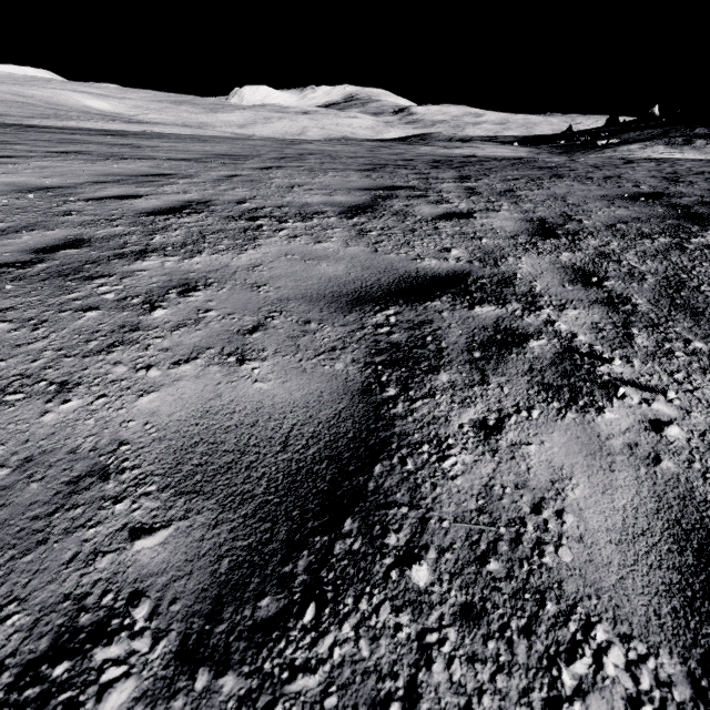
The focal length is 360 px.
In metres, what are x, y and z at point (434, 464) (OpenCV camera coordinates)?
(0.27, 0.37, 1.20)

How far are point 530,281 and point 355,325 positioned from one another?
152 centimetres

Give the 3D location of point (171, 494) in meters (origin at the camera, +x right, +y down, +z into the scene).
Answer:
(-0.55, 0.42, 1.06)

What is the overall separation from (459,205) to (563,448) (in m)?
4.36

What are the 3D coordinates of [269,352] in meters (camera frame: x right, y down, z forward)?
(-0.41, -0.01, 1.70)

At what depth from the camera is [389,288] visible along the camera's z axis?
240 cm

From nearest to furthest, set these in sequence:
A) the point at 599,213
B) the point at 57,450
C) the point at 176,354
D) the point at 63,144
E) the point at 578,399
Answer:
1. the point at 57,450
2. the point at 578,399
3. the point at 176,354
4. the point at 599,213
5. the point at 63,144

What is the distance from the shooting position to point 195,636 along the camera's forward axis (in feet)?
2.56

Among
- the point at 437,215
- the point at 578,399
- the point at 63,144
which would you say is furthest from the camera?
the point at 63,144

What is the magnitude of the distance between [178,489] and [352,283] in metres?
1.72

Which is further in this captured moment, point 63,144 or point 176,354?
point 63,144

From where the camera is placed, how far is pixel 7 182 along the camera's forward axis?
4.69m

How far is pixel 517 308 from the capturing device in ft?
7.32

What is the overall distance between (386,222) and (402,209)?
768 mm

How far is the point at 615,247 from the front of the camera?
3.42m

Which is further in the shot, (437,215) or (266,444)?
(437,215)

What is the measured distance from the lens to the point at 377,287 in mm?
2404

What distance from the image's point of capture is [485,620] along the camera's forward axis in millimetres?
831

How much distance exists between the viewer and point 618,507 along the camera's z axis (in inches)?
43.1

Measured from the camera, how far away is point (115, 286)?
2236 mm

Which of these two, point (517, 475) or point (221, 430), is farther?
point (221, 430)

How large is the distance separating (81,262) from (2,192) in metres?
3.09

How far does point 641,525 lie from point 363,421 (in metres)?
0.91
